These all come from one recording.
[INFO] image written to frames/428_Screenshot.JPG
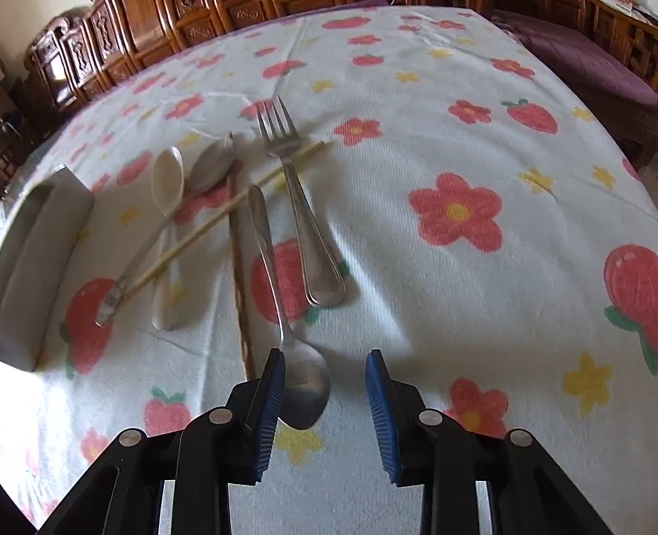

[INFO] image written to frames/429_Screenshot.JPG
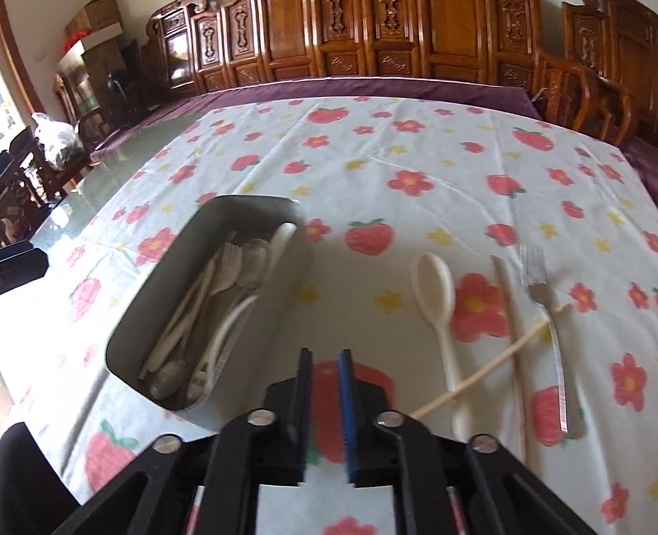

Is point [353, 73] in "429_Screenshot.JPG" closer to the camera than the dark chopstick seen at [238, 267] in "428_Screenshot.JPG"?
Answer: no
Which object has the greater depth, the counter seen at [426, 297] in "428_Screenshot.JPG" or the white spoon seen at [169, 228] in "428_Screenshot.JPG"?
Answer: white spoon
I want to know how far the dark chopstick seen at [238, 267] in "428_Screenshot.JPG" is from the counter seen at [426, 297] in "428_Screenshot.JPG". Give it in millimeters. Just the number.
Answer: 103
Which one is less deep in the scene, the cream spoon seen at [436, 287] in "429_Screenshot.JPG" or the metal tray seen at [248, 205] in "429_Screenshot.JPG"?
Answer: cream spoon
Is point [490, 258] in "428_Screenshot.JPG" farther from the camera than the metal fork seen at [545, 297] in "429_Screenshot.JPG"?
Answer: no
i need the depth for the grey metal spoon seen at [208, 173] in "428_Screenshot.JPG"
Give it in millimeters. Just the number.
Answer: 209
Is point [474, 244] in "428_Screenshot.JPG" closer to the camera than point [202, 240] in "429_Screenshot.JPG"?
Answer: yes
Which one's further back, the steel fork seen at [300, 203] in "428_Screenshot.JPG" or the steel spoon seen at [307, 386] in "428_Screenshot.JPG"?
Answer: steel fork
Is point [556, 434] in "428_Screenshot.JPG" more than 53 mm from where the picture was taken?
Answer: yes
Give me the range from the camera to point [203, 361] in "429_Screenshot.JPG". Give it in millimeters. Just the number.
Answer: 237
